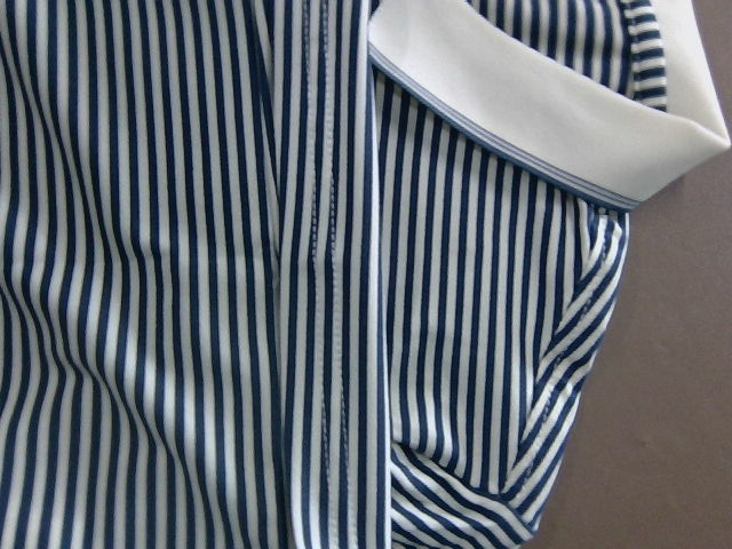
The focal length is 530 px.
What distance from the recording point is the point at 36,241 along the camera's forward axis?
178mm

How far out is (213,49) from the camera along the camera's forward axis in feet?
0.601

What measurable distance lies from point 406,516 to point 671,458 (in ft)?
0.332

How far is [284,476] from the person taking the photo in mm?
178

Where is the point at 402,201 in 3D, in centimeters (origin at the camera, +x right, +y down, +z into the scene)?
(1.2, -2.5, 19.0)

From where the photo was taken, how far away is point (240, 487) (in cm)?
17.8

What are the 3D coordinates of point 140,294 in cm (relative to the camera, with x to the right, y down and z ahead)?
(-7.7, 0.7, 18.0)

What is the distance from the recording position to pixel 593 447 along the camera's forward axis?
0.632 ft

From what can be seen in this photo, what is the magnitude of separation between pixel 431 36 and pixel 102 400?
6.70 inches

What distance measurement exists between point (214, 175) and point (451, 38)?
9.7cm

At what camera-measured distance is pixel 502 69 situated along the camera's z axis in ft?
0.618

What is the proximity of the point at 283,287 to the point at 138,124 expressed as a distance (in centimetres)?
7.5

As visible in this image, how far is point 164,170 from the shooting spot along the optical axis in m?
0.182

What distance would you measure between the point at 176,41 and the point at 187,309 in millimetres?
92

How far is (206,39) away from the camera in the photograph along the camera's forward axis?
0.601 ft

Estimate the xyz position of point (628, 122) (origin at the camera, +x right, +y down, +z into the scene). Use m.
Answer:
(0.092, -0.053, 0.186)

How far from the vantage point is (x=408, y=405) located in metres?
0.186

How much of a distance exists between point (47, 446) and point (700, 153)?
24.6cm
